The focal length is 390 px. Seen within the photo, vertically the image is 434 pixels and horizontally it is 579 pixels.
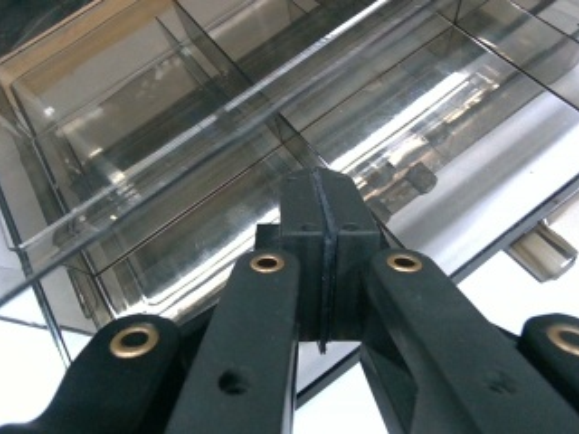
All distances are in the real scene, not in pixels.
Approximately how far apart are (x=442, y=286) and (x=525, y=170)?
0.469ft

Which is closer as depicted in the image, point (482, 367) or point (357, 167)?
point (482, 367)

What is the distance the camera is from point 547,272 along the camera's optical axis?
15.9cm

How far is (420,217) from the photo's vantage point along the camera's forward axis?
0.18 meters

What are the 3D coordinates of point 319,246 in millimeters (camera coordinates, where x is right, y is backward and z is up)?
(6, -83, -6)

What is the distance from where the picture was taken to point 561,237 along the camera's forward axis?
16.5 cm

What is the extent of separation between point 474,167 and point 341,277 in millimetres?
134

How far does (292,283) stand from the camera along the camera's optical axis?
71mm

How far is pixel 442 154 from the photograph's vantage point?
0.19 m

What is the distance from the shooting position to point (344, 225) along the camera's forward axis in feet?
0.28

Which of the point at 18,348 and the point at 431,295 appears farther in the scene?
the point at 18,348

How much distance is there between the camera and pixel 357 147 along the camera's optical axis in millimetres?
200

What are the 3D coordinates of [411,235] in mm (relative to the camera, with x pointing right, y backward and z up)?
(55, -178, -9)

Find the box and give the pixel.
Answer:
(127, 116)

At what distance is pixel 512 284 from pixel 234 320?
142mm

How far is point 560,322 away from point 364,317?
0.113 ft

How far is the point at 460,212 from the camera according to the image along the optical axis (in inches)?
7.05

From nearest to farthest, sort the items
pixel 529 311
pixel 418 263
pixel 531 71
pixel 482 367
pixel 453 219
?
pixel 482 367, pixel 418 263, pixel 529 311, pixel 453 219, pixel 531 71
